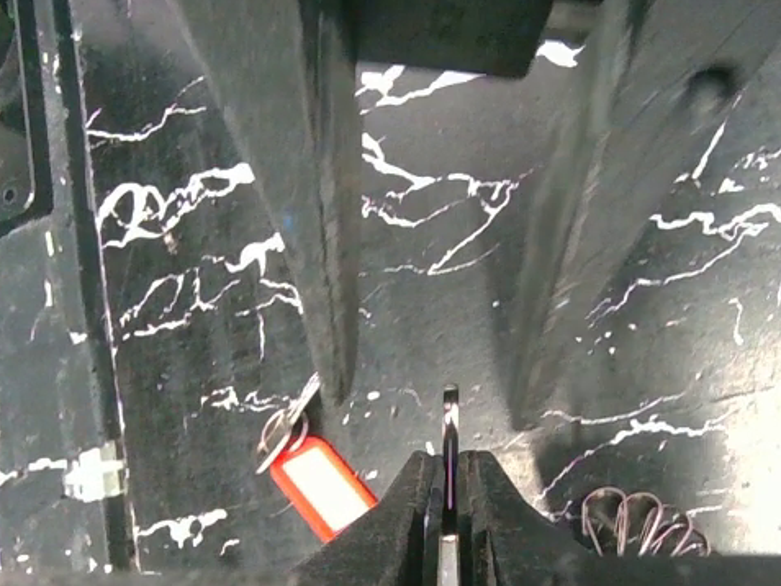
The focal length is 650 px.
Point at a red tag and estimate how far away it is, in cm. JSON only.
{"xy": [315, 478], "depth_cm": 21.4}
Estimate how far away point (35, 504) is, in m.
0.274
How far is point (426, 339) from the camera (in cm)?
21.8
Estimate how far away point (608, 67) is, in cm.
9.0
